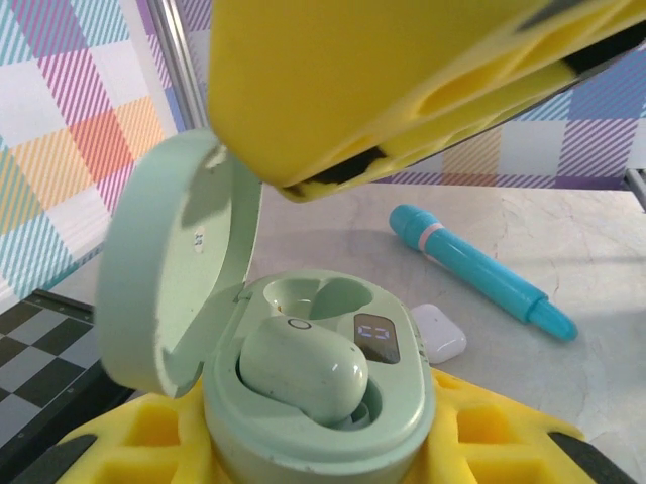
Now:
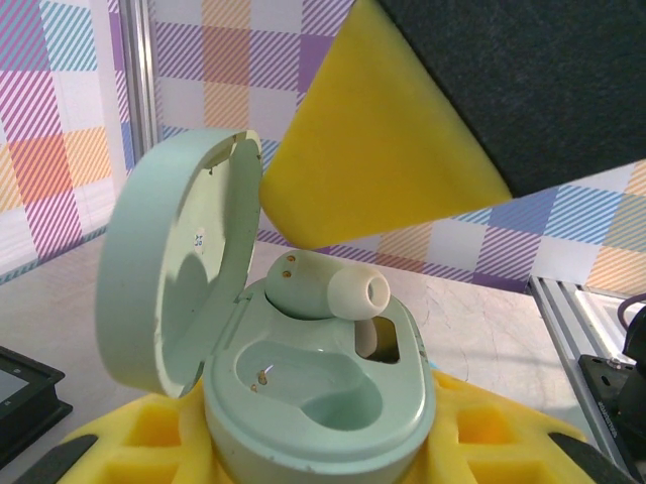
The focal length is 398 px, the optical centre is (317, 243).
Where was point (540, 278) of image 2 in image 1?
[640, 170]
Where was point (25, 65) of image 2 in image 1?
[64, 46]
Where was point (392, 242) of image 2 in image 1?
[457, 159]
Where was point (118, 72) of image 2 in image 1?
[150, 36]
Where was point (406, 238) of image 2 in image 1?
[472, 152]
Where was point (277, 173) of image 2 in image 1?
moved
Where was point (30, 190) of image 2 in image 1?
[97, 168]
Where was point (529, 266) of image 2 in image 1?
[625, 158]
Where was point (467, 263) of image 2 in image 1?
[547, 168]
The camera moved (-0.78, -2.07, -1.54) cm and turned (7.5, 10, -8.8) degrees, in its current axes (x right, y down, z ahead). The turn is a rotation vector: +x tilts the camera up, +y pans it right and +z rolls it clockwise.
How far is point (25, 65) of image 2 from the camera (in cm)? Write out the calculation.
Same point in image 1: (64, 46)
Lens distortion: small
Without the rotation = (64, 46) rotated by (-7.5, -10, 8.8) degrees = (8, 44)
Shift in y = 44 - 65 = -21 px
Pixels from centre = 44 - 243 = -199 px
Depth = (focal length * move down - pixels from centre * move ahead) / shift = (398 * (-2.07) - (-199) * (-1.54)) / (-21) = (-823.86 - 306.46) / (-21) = -1130.32 / (-21) = 53.8 cm
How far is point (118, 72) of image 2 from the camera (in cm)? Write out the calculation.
Same point in image 1: (150, 36)
Lens distortion: small
Without the rotation = (150, 36) rotated by (-7.5, -10, 8.8) degrees = (107, 56)
Shift in y = 56 - 72 = -16 px
Pixels from centre = 56 - 243 = -187 px
Depth = (focal length * move down - pixels from centre * move ahead) / shift = (398 * (-2.07) - (-187) * (-1.54)) / (-16) = (-823.86 - 287.98) / (-16) = -1111.84 / (-16) = 69.5 cm
